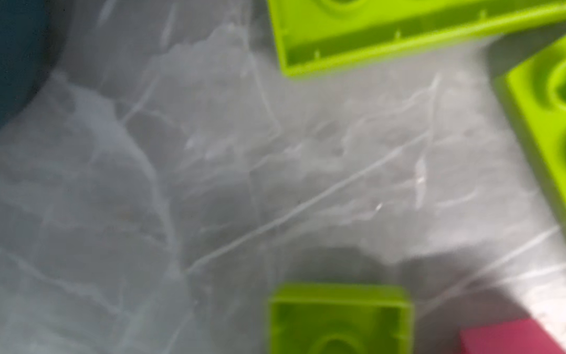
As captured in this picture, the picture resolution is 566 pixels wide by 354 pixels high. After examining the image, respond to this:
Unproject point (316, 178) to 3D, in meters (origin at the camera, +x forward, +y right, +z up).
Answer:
(0.088, 0.009, -0.001)

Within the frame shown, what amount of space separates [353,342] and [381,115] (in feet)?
0.160

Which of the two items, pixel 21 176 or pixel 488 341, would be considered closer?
pixel 488 341

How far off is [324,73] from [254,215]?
0.037m

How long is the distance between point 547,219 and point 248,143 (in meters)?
0.075

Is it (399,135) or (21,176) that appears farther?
(21,176)

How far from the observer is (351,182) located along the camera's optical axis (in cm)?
8.6

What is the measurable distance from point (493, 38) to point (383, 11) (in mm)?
27

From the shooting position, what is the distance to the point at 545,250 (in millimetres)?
76

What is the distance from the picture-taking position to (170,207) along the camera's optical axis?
0.319 feet

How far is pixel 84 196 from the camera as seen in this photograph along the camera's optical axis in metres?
0.103

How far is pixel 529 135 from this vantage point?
0.228ft

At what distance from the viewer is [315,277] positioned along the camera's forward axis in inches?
3.55

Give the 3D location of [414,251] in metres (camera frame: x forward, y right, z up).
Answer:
(0.084, 0.033, -0.018)

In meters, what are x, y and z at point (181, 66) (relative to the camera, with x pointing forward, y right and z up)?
(0.093, -0.024, 0.025)

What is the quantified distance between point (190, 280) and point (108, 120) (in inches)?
1.73

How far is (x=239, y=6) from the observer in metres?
0.088

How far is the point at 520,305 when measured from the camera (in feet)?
0.259

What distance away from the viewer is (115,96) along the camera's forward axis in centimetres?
9.7

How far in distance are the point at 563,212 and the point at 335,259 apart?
5.4cm
